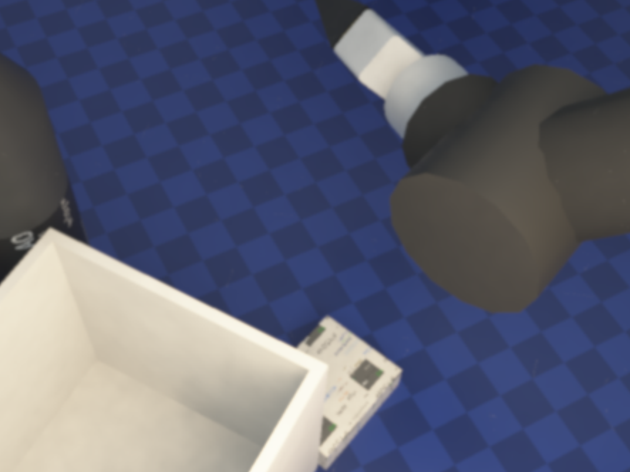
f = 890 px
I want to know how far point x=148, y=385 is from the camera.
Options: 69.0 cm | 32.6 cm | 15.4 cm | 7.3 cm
69.0 cm

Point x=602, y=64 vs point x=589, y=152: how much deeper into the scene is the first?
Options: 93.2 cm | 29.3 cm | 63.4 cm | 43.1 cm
43.1 cm

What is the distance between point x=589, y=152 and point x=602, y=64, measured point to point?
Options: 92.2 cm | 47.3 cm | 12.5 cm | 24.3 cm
47.3 cm

